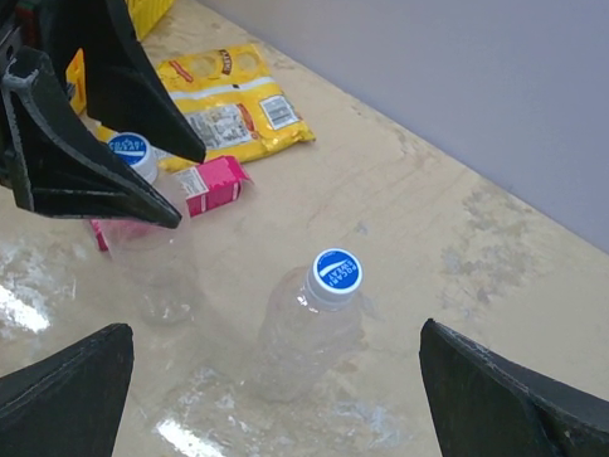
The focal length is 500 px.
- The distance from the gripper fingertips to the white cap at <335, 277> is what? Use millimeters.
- 136 mm
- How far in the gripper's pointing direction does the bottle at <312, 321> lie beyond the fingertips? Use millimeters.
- 93 mm
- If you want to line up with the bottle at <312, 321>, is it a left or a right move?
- right
